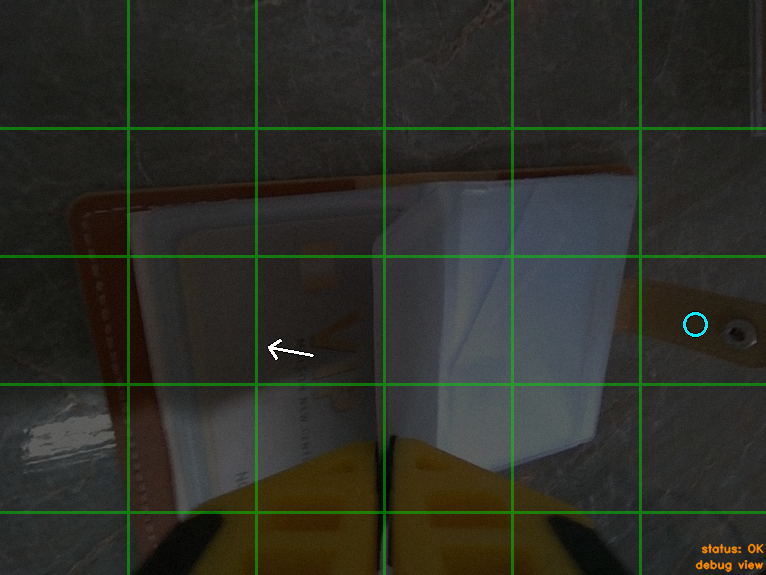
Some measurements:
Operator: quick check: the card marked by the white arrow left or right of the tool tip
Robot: left
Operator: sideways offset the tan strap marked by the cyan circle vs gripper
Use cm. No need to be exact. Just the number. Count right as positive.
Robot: +10
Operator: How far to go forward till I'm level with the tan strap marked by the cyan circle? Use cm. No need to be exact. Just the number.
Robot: 6
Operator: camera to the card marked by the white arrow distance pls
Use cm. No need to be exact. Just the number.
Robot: 11
